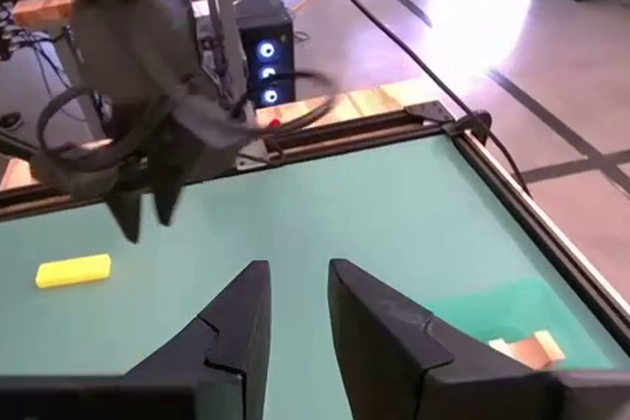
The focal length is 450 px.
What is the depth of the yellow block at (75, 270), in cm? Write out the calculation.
Real size ≈ 9.6 cm
Edge pixels: (36, 277), (110, 265)
Size in the image = √((110 - 36)² + (277 - 265)²) = 75 px
Depth = focal length × real size / size in the image = 450 × 9.6 / 75 = 57.6 cm
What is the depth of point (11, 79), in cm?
221.9
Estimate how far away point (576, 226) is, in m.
1.667
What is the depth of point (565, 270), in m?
0.495
